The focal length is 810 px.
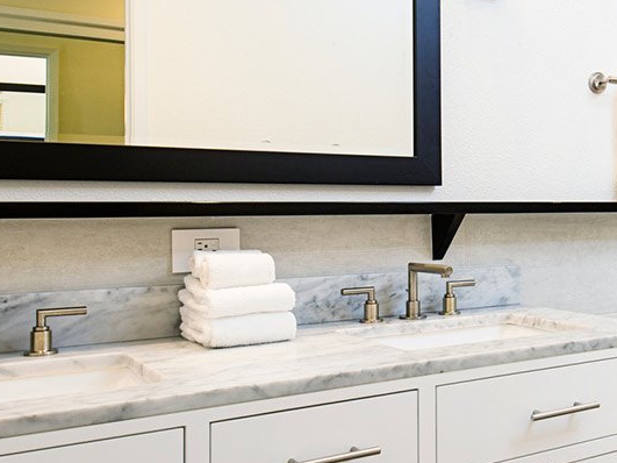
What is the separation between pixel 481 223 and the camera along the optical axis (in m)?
1.95

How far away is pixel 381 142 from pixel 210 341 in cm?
60

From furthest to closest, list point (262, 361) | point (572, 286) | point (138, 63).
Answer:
point (572, 286)
point (138, 63)
point (262, 361)

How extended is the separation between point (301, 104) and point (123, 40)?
0.35 m

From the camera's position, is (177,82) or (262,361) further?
(177,82)

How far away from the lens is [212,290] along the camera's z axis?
1539mm

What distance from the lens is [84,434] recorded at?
1106mm

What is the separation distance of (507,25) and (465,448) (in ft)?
3.61

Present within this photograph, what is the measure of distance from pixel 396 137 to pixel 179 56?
473 mm

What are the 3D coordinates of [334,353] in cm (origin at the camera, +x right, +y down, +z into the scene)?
(5, 21, 140)

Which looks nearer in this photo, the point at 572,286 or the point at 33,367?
the point at 33,367

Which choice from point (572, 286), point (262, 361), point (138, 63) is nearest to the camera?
point (262, 361)

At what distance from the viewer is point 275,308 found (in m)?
1.56

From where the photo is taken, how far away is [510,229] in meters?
1.98

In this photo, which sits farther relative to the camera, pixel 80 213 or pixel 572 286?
pixel 572 286

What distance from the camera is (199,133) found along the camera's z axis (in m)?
1.70

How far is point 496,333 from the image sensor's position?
1780mm

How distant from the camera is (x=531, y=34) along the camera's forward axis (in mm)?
1978

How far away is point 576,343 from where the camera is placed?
1.41 m

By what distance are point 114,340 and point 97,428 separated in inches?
21.8

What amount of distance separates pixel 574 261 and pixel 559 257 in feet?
0.17

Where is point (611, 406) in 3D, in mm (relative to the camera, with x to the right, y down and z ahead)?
(566, 332, 1438)

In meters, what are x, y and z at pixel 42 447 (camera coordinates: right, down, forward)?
(-0.30, 0.26, 1.09)
